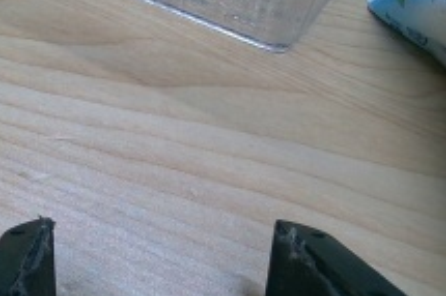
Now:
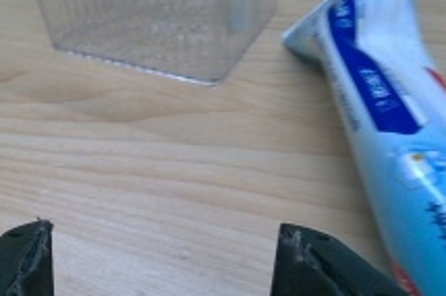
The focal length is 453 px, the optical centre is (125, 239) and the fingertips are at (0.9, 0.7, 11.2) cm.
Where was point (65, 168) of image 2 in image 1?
[71, 144]
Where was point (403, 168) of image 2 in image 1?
out of view
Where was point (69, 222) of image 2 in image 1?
[73, 228]
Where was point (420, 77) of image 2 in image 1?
out of view
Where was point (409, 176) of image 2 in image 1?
out of view
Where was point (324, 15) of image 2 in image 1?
out of view
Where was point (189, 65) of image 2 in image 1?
[248, 19]
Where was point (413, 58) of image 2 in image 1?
out of view
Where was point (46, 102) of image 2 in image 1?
[48, 41]
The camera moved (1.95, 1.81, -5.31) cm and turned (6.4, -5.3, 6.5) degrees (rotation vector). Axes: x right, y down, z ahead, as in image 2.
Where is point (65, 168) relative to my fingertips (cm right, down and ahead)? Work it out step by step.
Match in image 1: (71, 144)
Lens distortion: small
Corrected for the turn = (71, 144) rotated by (-6.4, 5.3, -6.5) degrees = (106, 200)
Parallax in x = 106 − 65 = 41 px
Pixels from centre = 106 − 125 = -19 px
Depth = (focal length × move right − pixels from centre × move ahead) / parallax = (453 × 1.95 − (-19) × (-5.31)) / 41 = (883.35 − 100.89) / 41 = 782.46 / 41 = 19.1 cm
Right of the camera = (x − centre x) × depth / focal length = (65 − 125) × 19.1 / 453 = -2.5 cm
Down from the camera = (y − centre y) × depth / focal length = (168 − 239) × 19.1 / 453 = -3.0 cm
From the fingertips = (right, down, depth) − fingertips = (-2.5, -3.0, 19.1) − (0.9, 0.7, 11.2) = (-3.4, -3.7, 7.9) cm
Would closing now pinch that exact spot? no
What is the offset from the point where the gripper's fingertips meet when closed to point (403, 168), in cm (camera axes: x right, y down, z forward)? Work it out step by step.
Match in image 1: out of view, so can't triangulate
Depth ≈ 12.3 cm
Right of the camera = (x − centre x) × depth / focal length = (403 − 125) × 12.3 / 453 = 7.5 cm
Down from the camera = (y − centre y) × depth / focal length = (168 − 239) × 12.3 / 453 = -1.9 cm
From the fingertips = (right, down, depth) − fingertips = (7.5, -1.9, 12.3) − (0.9, 0.7, 11.2) = (6.6, -2.6, 1.1) cm
Would closing now pinch that exact spot? no
